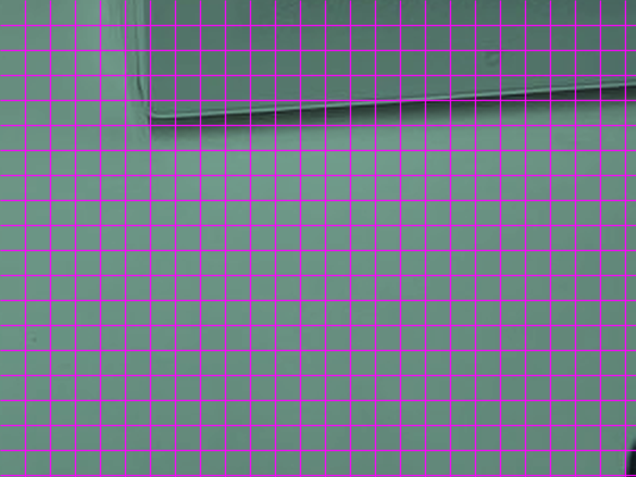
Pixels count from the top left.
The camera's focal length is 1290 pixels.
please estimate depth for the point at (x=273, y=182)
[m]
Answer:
0.500
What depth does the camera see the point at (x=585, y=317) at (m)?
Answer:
0.465
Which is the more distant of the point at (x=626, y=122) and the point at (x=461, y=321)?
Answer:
point at (x=626, y=122)
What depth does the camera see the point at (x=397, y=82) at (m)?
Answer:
0.512
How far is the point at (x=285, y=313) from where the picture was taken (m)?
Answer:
0.459
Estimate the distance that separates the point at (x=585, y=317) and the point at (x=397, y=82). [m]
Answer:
0.118
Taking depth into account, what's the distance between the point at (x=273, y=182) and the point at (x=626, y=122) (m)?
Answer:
0.152
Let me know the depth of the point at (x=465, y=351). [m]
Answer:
0.454
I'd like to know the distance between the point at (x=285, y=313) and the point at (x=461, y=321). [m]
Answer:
0.062
